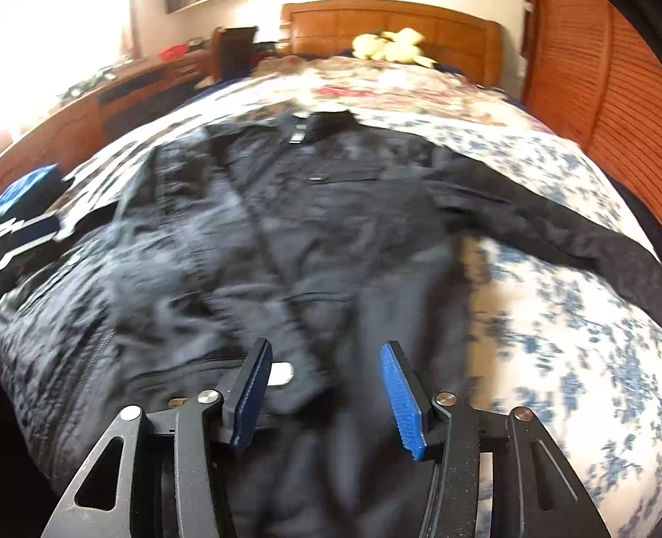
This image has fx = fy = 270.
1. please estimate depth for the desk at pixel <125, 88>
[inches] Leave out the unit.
34.3
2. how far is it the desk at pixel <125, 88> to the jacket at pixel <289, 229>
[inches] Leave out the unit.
59.1
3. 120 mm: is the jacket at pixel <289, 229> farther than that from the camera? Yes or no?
Yes.
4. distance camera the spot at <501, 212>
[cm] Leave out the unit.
25.1
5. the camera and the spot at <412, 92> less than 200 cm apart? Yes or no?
Yes.
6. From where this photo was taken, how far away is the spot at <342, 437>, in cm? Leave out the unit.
12.4
